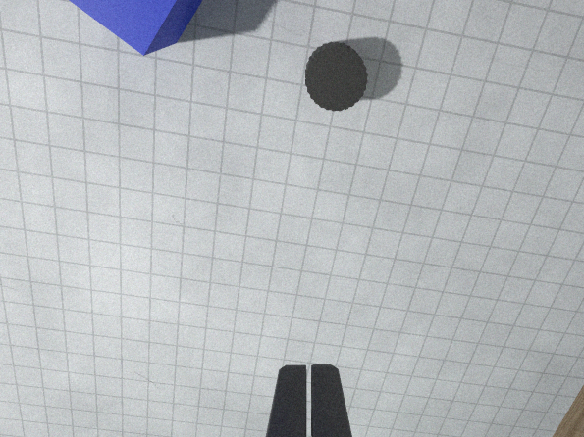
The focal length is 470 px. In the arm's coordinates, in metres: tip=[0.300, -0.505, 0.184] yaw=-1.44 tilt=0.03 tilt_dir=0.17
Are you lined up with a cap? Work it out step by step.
Cap: pixel (336, 76)
Where the gripper would land: (308, 163)
Offset right in the picture ≈ 0.010 m
Offset up in the picture ≈ 0.041 m
Picture right, in the arm's axes = (cos(yaw), sin(yaw)) = (cos(-1.44), sin(-1.44)) = (0.130, -0.991)
Picture up, in the arm's axes = (-sin(yaw), cos(yaw)) = (0.991, 0.130)
Move = offset right · picture right + offset up · picture up = 0.010 · (0.130, -0.991) + 0.041 · (0.991, 0.130) = (0.042, -0.005) m
Target = tip + move = (0.300, -0.505) + (0.042, -0.005) = (0.342, -0.510) m
Distance to move = √(0.042² + (-0.005)²) = 0.042 m
Lined up (within 0.02 m)? 0.042 ≥ 0.02, so no
